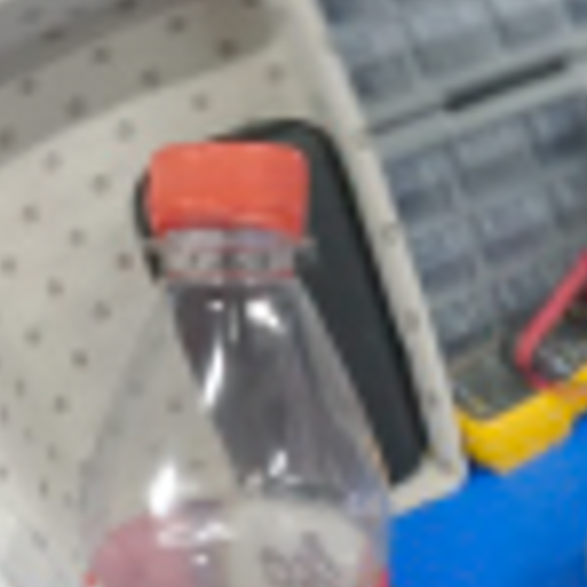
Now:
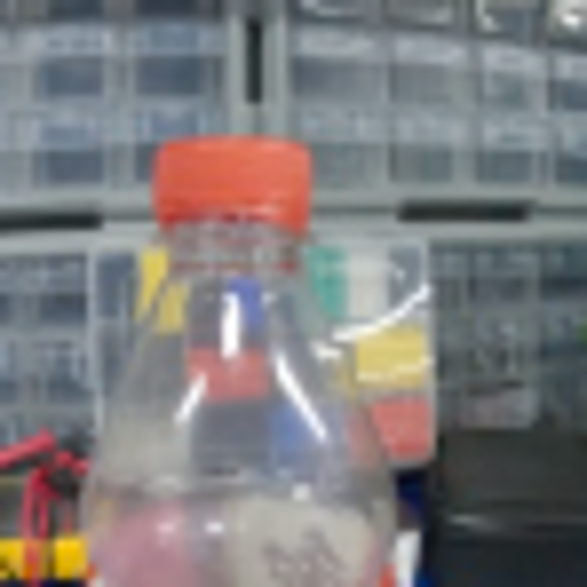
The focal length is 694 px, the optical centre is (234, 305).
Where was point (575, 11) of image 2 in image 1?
out of view
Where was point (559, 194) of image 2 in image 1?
out of view
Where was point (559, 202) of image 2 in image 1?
out of view
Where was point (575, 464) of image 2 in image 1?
out of view
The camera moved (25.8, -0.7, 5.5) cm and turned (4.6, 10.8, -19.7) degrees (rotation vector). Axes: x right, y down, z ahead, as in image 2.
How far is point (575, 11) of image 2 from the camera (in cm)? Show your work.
Match in image 1: out of view, so can't triangulate
Estimated depth ≈ 41.6 cm
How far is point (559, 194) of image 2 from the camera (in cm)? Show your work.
Match in image 1: out of view, so can't triangulate
Estimated depth ≈ 44.7 cm
